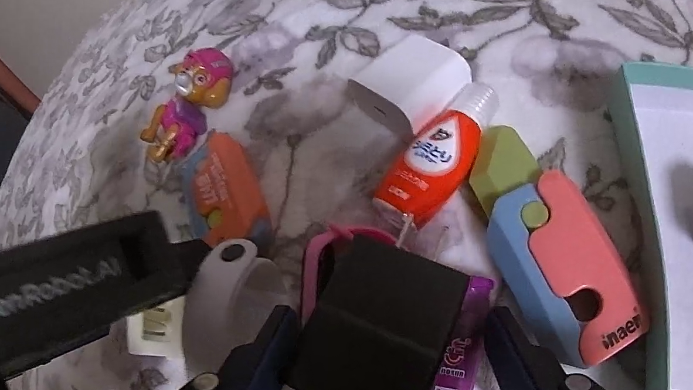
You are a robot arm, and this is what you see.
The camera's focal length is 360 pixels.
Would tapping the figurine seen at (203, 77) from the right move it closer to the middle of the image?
no

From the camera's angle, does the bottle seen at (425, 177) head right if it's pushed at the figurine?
no

